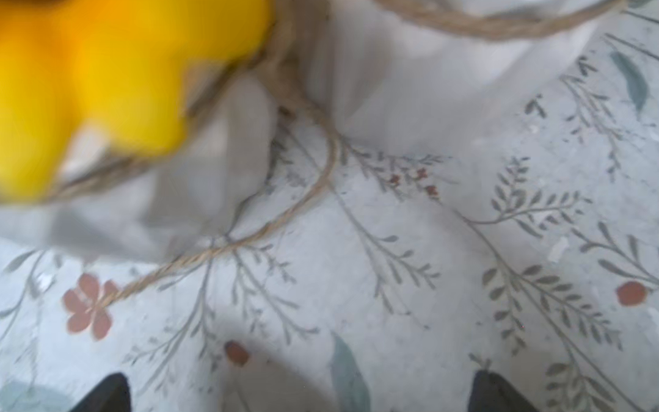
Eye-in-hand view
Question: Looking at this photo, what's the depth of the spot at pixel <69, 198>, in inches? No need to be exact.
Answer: about 3 inches

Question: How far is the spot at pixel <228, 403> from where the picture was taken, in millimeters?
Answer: about 128 millimeters

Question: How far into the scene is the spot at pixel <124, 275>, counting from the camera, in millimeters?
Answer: about 133 millimeters

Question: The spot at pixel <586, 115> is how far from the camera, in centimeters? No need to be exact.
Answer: about 16 centimeters

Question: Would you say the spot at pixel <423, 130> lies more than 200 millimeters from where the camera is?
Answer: no

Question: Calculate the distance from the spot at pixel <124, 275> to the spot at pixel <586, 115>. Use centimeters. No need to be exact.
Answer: about 18 centimeters

